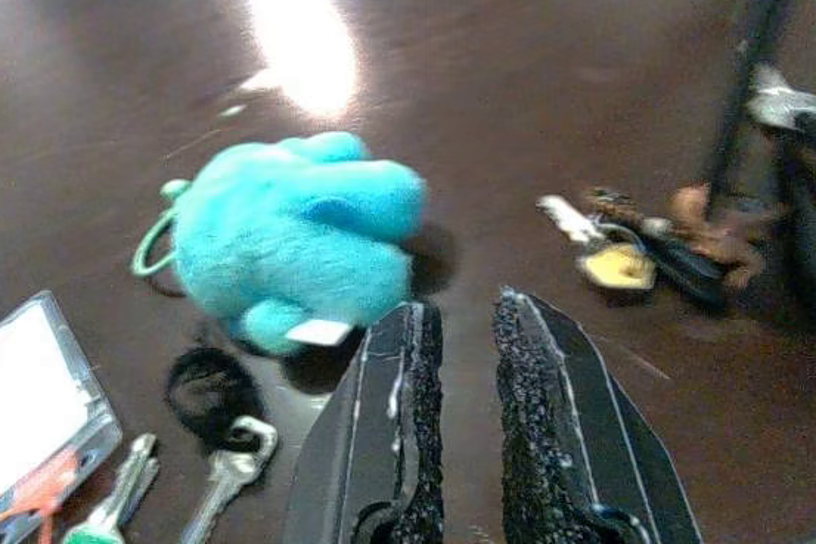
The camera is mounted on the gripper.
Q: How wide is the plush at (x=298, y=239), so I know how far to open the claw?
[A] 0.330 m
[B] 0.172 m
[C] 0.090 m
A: [C] 0.090 m
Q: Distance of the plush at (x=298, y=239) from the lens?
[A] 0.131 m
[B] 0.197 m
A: [B] 0.197 m
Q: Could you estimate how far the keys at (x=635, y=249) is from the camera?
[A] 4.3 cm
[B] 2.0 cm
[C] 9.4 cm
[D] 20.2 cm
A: [D] 20.2 cm
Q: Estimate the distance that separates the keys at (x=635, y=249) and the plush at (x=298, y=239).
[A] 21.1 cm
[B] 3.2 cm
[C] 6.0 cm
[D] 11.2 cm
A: [D] 11.2 cm
